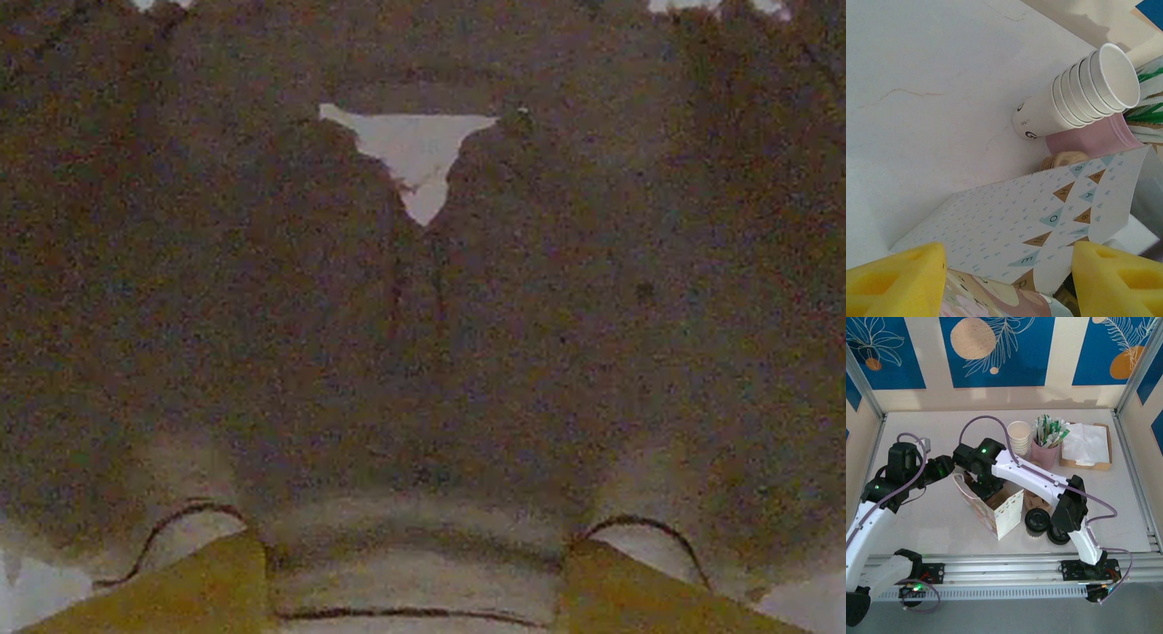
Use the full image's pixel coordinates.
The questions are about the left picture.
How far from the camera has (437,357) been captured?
4.05 inches

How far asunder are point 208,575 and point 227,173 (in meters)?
0.059

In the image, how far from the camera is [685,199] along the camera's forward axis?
4.57 inches

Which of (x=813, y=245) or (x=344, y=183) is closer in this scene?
(x=813, y=245)

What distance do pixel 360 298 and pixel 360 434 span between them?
0.75 inches

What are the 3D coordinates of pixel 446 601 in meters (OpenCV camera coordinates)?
(0.002, 0.028, 0.090)

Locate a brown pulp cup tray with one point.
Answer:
(414, 289)

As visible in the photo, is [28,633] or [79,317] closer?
[28,633]

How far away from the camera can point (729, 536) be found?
3.76 inches

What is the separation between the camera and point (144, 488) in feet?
0.315

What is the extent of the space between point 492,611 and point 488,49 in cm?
8.0

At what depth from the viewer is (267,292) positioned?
0.365ft

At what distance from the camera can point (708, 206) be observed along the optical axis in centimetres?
11.4

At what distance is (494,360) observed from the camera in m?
0.103

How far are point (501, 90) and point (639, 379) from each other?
5.2 cm

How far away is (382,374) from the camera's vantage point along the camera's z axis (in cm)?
10.1

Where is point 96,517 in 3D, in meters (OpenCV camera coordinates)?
(-0.034, 0.021, 0.094)

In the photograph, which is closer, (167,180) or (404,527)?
(404,527)
